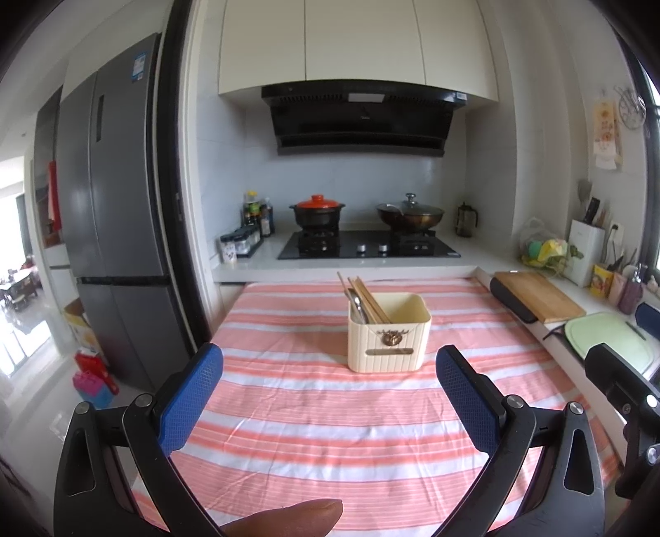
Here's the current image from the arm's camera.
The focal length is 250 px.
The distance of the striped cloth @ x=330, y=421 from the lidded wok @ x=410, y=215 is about 84 cm.
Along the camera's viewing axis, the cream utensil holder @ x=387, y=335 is 46 cm out.
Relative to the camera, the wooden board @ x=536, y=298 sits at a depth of 57 cm.
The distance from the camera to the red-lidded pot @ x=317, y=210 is 106 cm.
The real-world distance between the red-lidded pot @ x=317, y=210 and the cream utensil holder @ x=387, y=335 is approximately 73 cm.
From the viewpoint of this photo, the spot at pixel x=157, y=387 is 114 cm away.
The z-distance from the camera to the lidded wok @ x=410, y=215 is 99 cm.
